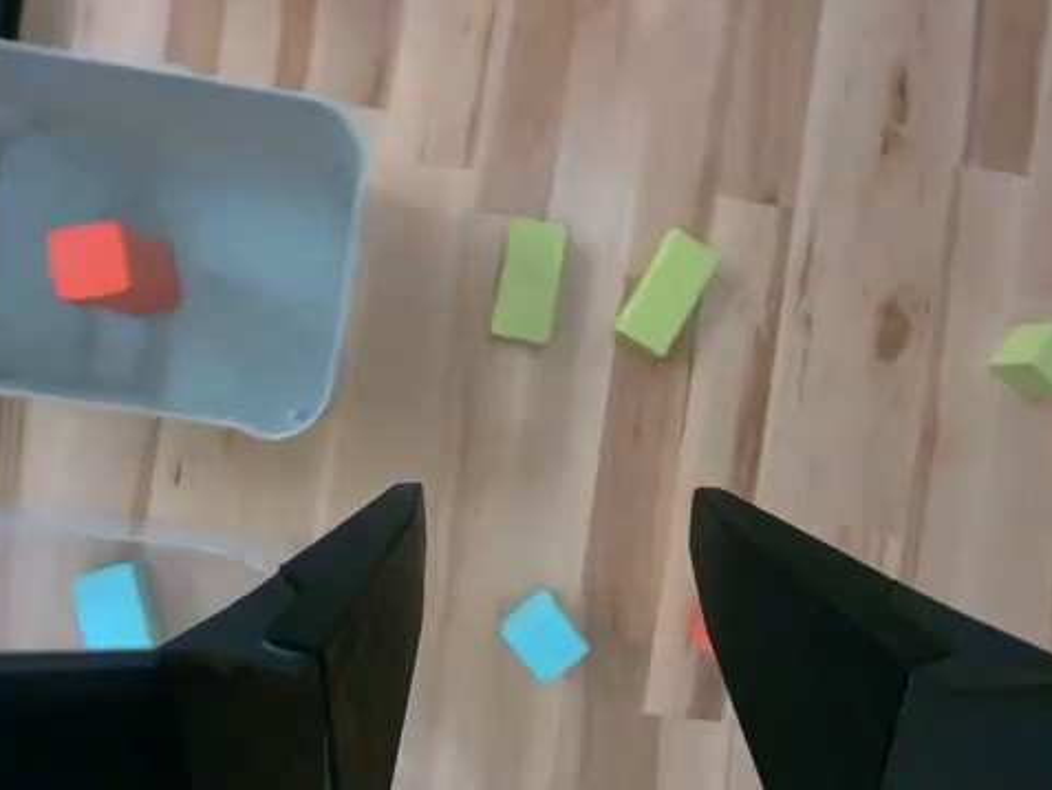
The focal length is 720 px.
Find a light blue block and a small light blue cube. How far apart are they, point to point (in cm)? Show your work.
Light blue block: pixel (109, 590), depth ~ 33.0 cm
Small light blue cube: pixel (541, 636), depth ~ 33.9 cm
Offset across the image ~ 20.3 cm
Depth offset = 33.9 - 33.0 = 0.9 cm
Straight-line distance = sqrt(offset across the image**2 + depth offset**2) = sqrt(20.3**2 + 0.9**2) = 20.3 cm
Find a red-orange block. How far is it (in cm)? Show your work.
Location: (109, 263)
Edges: (51, 269), (175, 269)
Size in pixels = 175 - 51 = 124 px
Physical size ~ 5.4 cm
Depth = focal length * physical size / size in pixels = 720 * 5.4 / 124 = 31.4 cm
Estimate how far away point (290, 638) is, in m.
0.063
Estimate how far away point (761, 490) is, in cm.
37.8
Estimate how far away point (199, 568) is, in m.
0.352
